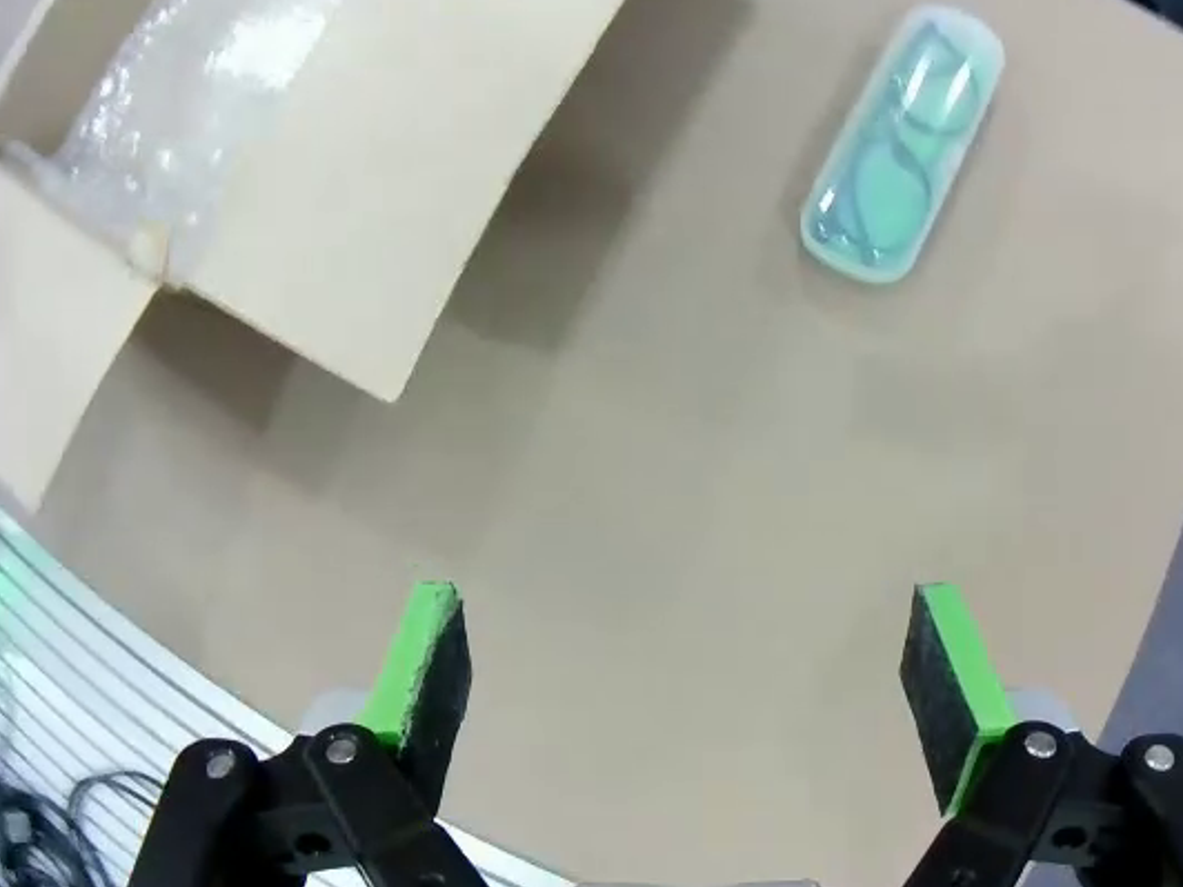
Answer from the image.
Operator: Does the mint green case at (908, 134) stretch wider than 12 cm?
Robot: no
